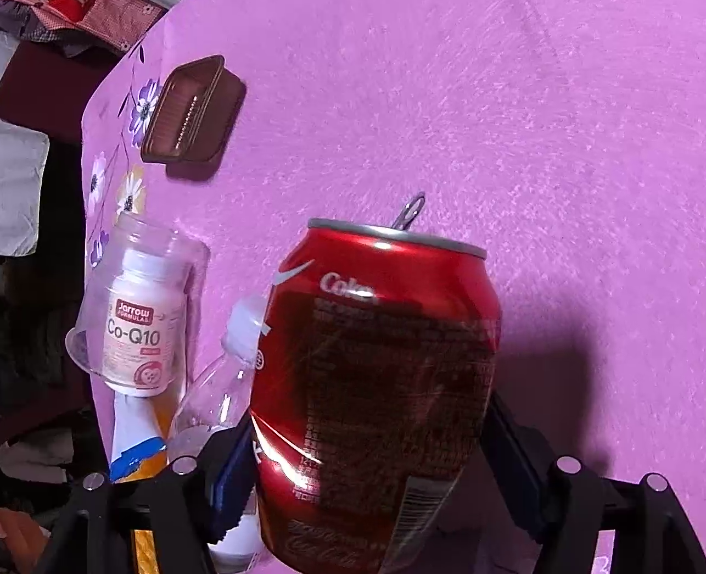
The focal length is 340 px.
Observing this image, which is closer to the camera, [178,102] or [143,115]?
[178,102]

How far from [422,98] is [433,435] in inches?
5.15

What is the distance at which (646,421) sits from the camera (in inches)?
3.45

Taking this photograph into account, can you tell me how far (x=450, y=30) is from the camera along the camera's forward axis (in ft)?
0.395

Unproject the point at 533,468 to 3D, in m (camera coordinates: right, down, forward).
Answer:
(0.044, 0.044, 0.066)

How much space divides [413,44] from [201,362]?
0.214m

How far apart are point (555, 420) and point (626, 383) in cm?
3.3

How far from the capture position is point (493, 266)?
0.119 m

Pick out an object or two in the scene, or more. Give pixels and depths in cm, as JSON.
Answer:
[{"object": "dented red cola can", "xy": [379, 391], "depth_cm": 7.4}]

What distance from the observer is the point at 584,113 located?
0.324 ft

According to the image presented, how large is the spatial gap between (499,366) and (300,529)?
0.297 ft

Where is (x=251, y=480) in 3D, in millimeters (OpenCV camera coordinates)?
(-30, 55, 83)

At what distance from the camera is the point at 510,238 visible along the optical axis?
0.381 ft

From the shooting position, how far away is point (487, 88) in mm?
116

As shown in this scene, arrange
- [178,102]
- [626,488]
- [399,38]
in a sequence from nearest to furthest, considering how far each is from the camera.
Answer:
[626,488] < [399,38] < [178,102]

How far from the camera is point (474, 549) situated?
107 mm

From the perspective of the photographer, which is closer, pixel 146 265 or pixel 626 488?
pixel 626 488

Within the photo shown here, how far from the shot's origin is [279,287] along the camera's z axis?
0.283 ft
